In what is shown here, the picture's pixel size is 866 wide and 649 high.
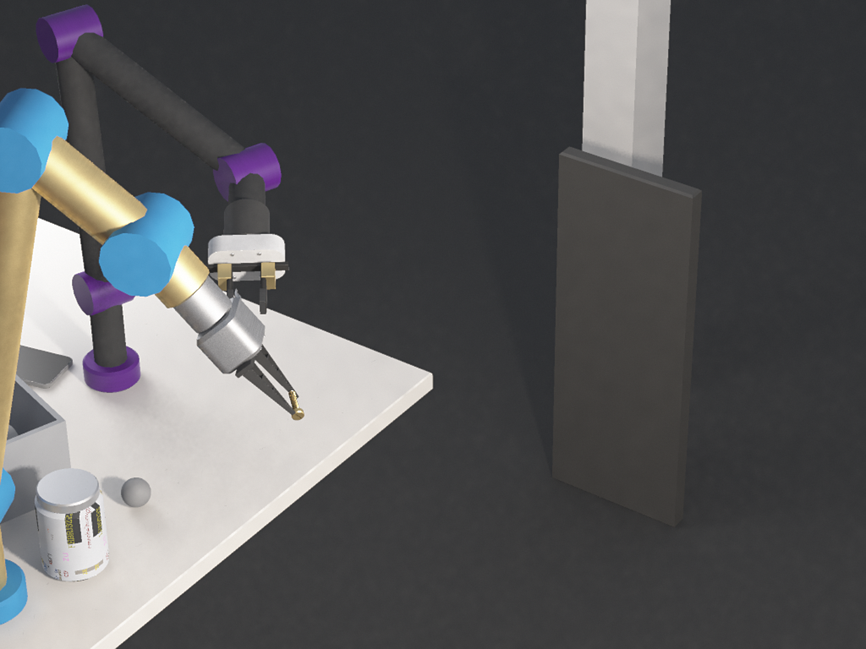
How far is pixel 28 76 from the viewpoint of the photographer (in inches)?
243.34

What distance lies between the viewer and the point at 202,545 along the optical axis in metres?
3.240

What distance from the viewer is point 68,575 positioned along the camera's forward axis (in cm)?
316.7

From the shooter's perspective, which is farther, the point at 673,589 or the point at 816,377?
the point at 816,377

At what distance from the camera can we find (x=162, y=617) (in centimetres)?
444.5

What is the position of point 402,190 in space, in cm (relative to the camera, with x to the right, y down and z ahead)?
(-7.1, -30.8, 569.6)

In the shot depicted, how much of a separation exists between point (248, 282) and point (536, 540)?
107.9cm

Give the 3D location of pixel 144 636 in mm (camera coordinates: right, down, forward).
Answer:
(-513, 555, 4401)

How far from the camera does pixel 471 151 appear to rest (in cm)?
584.3

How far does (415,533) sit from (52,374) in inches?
48.82

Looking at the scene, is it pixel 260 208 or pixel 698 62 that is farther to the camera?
pixel 698 62

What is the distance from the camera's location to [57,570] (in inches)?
124.72

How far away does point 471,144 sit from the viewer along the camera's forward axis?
19.271ft

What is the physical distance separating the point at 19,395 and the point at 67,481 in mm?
246

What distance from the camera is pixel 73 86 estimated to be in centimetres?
329.5

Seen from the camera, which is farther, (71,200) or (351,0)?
(351,0)

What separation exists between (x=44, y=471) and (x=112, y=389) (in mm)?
265
